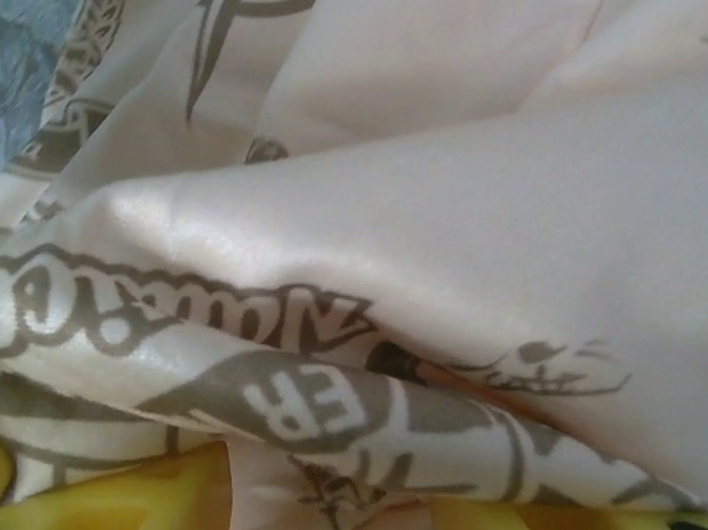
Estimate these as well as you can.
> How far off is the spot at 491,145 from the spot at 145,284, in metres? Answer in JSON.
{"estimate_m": 0.047}
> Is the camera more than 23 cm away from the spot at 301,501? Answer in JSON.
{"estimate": false}
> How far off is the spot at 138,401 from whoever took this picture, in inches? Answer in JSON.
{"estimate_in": 2.4}
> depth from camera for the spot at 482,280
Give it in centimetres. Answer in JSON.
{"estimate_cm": 7.1}
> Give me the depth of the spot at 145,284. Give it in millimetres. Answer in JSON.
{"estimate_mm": 67}
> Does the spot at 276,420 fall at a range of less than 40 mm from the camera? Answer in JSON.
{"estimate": false}
